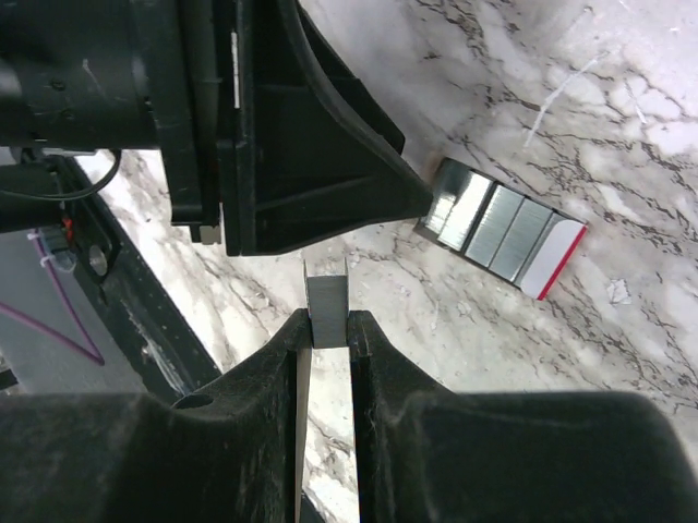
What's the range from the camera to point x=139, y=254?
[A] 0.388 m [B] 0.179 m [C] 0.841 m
[A] 0.388 m
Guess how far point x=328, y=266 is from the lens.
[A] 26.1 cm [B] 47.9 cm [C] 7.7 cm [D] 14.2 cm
[A] 26.1 cm
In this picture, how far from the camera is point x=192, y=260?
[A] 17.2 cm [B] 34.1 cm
[B] 34.1 cm
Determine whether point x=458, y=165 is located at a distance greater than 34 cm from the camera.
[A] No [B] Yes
[A] No
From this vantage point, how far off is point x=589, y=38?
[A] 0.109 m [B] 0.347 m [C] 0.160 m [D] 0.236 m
[C] 0.160 m
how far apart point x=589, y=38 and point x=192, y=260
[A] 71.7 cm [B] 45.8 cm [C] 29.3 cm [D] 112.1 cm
[C] 29.3 cm
